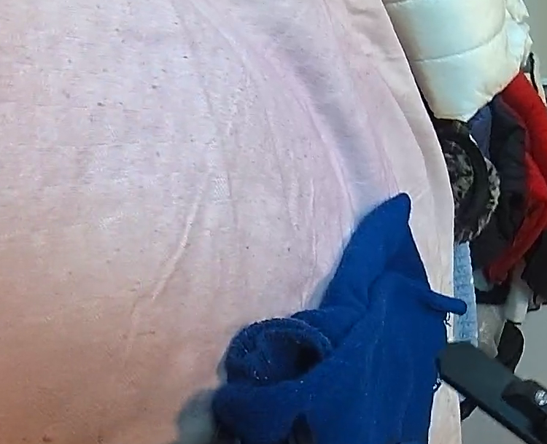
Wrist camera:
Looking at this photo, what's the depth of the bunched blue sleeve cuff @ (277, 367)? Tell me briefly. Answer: Approximately 15.7cm.
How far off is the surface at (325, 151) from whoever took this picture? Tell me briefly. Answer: Roughly 24.8cm.
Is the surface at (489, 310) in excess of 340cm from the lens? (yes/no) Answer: No.
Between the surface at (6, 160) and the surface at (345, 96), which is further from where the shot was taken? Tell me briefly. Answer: The surface at (345, 96) is further.
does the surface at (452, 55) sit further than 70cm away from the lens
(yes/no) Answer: No.
